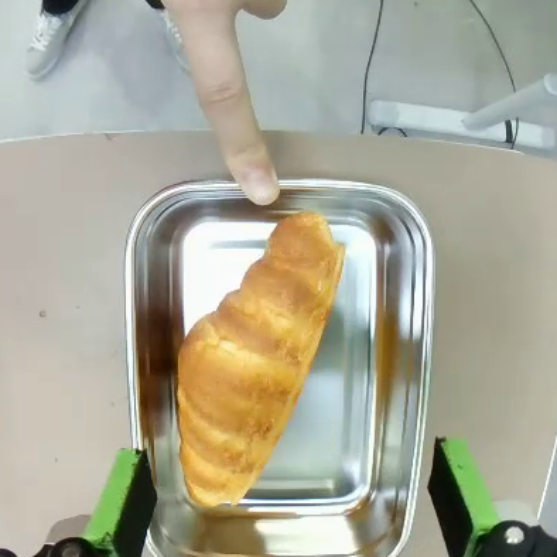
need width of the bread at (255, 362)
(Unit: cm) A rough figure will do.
Around 5 centimeters across.
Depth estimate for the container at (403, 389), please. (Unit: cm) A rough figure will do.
Somewhere near 23 centimeters.
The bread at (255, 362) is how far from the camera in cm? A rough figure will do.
The depth is 19 centimeters.
